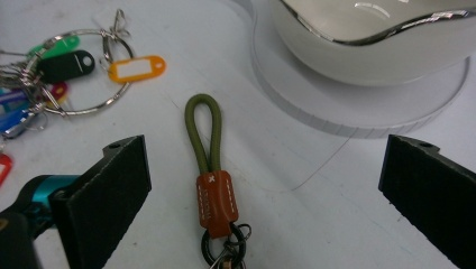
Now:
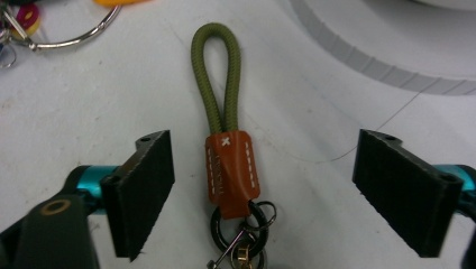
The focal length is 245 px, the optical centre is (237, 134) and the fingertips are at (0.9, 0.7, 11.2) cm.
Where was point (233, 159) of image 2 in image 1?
[217, 191]
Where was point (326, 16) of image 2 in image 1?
[280, 88]
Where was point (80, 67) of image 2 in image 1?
[97, 128]
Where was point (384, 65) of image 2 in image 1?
[321, 120]
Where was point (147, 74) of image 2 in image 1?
[151, 132]
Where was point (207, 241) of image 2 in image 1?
[199, 260]
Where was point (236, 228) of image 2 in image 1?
[221, 246]
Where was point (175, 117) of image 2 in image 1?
[173, 163]
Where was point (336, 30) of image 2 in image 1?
[286, 98]
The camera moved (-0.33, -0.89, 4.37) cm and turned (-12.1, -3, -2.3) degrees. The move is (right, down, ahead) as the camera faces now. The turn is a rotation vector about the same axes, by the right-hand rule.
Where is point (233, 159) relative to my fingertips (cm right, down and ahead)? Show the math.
In image 1: (217, 191)
Lens distortion: small
With the camera's turn undone = (217, 191) rotated by (12.1, 3, 2.3) degrees = (229, 138)
Parallax in y = 138 - 159 = -21 px
Pixels from centre = 138 - 134 = 4 px
Depth = (focal length · move down - pixels from centre · move ahead) / parallax = (245 · (-0.89) - 4 · 4.37) / (-21) = (-218.05 - 17.48) / (-21) = -235.53 / (-21) = 11.2 cm
Right of the camera = (x - centre x) · depth / focal length = (233 - 237) · 11.2 / 245 = -0.2 cm
Down from the camera = (y - centre y) · depth / focal length = (159 - 134) · 11.2 / 245 = 1.1 cm
Offset = (right, down, depth) - fingertips = (-0.2, 1.1, 11.2) - (0.9, 0.7, 11.2) = (-1.1, 0.4, 0.0) cm
Is that point where the fingertips would close? yes
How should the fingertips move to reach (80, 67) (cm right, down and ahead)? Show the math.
In image 1: (97, 128)
Lens distortion: small
With the camera's turn undone = (97, 128) rotated by (12.1, 3, 2.3) degrees = (111, 71)
Parallax in x = 111 - 80 = 31 px
Pixels from centre = 111 - 237 = -126 px
Depth = (focal length · move right - pixels from centre · move ahead) / parallax = (245 · (-0.33) - (-126) · 4.37) / 31 = (-80.85 - (-550.62)) / 31 = 469.77 / 31 = 15.2 cm
Right of the camera ≈ -9.9 cm
Down from the camera ≈ -4.2 cm
Offset = (right, down, depth) - fingertips = (-9.9, -4.2, 15.2) - (0.9, 0.7, 11.2) = (-10.8, -4.9, 4.0) cm
Is that point where the fingertips would close? no
